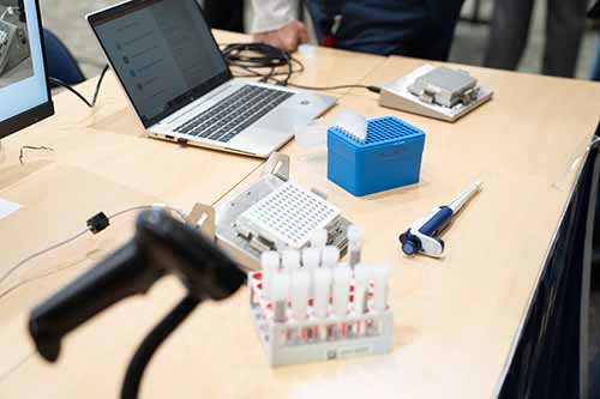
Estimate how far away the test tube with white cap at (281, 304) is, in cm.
69.3
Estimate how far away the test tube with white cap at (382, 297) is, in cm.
72.4
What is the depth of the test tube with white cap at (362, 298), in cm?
72.0
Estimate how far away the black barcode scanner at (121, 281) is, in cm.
45.4
